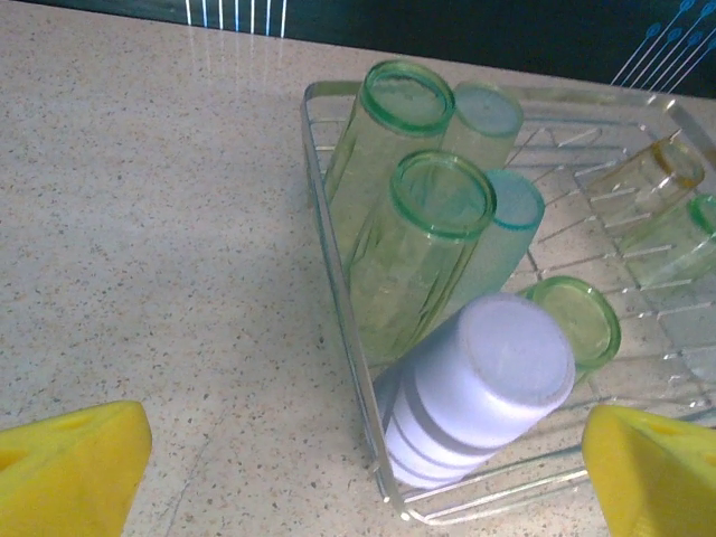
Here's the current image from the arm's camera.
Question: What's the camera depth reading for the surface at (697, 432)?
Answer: Around 7.5 cm.

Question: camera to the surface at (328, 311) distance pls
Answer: It's about 36.3 cm away.

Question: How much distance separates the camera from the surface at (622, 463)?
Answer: Maybe 8.0 cm.

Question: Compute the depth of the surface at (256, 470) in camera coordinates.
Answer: I'd estimate 29.1 cm.

